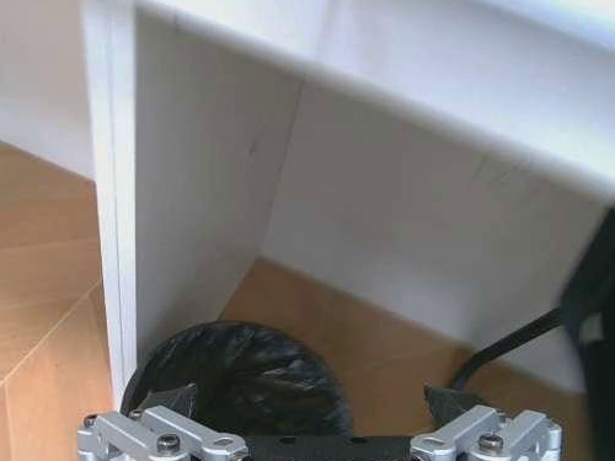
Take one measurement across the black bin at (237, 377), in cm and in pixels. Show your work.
Actual span ≈ 23.2 cm
Endpoints: (148, 360), (343, 398)
Span in the image = √((343 − 148)² + (398 − 360)²) = 199 px
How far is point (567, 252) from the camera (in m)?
0.855
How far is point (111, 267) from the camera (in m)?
0.477
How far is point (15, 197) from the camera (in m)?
1.047
